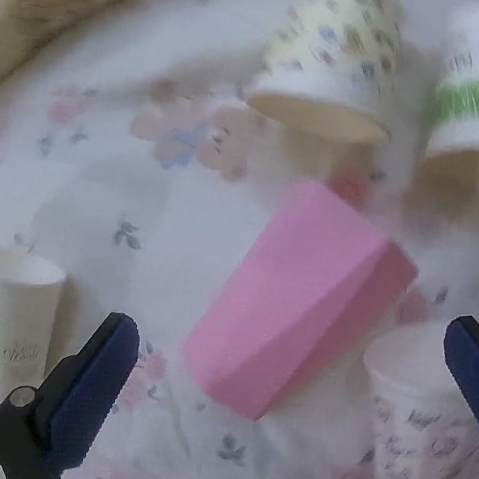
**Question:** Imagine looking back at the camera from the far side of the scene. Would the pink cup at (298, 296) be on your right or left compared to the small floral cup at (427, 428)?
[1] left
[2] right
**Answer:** 2

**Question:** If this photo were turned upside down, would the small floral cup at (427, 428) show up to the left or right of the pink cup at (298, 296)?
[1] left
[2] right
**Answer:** 1

